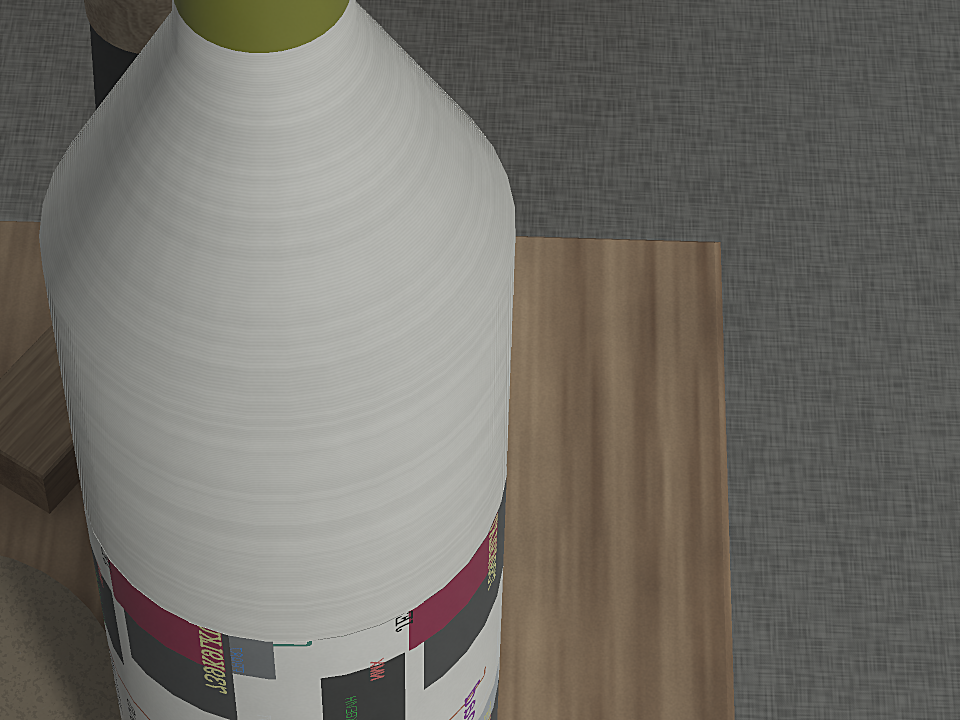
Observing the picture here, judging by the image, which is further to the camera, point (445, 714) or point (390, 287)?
point (445, 714)

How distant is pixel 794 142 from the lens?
82.42 inches

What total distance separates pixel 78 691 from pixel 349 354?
0.257m

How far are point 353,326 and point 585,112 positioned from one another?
1.618 m

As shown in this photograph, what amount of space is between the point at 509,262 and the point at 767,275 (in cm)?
150.6

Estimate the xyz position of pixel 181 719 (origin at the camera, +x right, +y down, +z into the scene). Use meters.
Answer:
(-0.063, 0.076, 0.609)

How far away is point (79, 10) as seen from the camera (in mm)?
2160

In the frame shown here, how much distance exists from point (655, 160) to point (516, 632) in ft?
4.437

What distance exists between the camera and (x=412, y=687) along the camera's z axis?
0.599 m

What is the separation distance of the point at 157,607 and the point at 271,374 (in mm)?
90

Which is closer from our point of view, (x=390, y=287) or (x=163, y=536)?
(x=390, y=287)

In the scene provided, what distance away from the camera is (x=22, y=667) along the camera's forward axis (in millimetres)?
738

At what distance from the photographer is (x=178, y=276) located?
499 millimetres

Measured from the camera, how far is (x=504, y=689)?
74.1 centimetres

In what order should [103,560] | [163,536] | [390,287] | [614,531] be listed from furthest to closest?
[614,531] > [103,560] > [163,536] > [390,287]

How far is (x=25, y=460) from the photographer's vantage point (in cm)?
76.0

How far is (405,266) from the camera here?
1.654ft

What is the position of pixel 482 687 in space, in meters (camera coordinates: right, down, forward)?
(0.001, 0.072, 0.634)

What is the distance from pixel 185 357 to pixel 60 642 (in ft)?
0.837

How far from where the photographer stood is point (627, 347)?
0.806m

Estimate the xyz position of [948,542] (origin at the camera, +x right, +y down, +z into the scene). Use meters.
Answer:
(0.308, 0.120, 1.892)

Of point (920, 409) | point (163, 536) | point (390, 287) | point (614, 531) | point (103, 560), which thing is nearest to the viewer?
point (390, 287)
